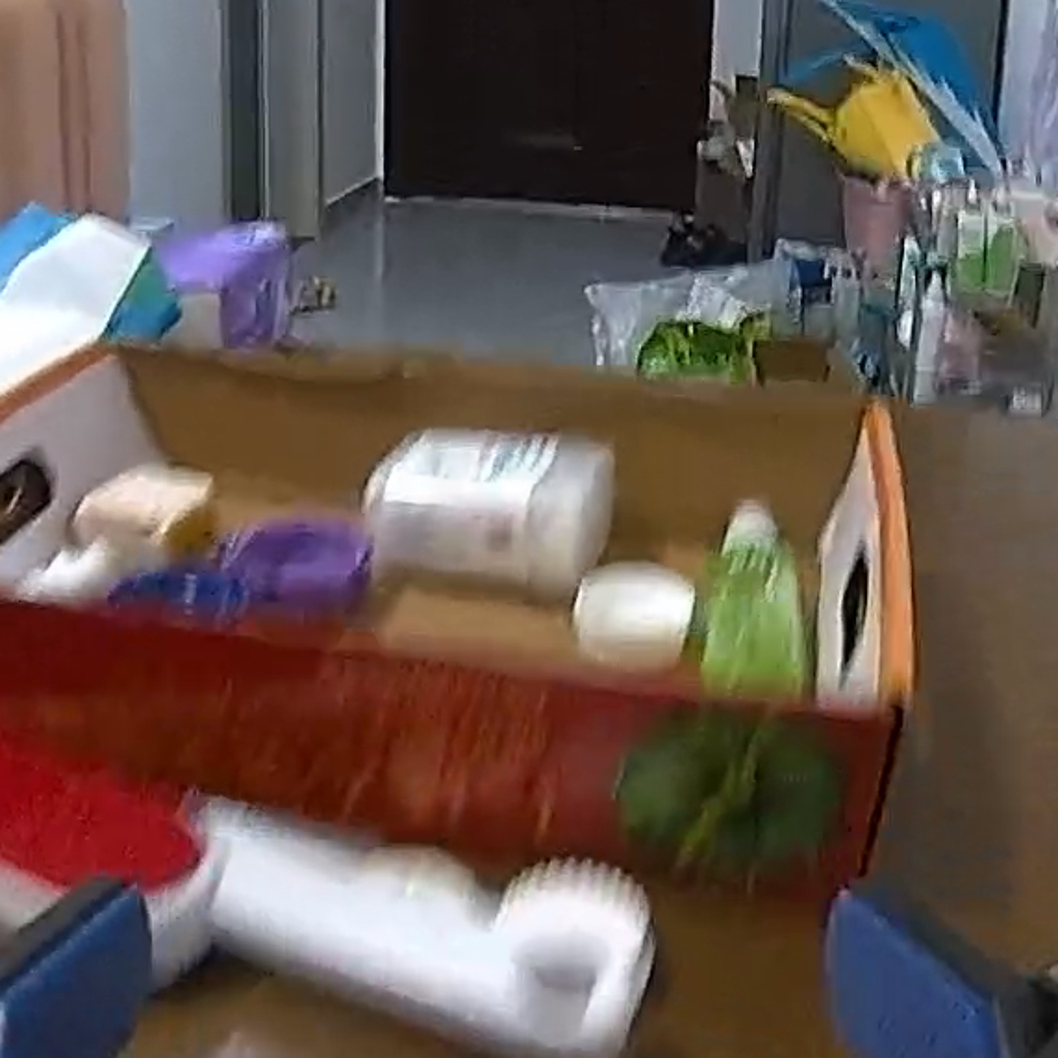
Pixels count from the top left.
Would a left-to-right scan of this photo reach the white bottle at pixel (490,504) before the green bottle at pixel (755,616)? yes
If the image's left-right axis were reversed, which side of the green bottle at pixel (755,616) would the white bottle at pixel (490,504) be on: left or right? right
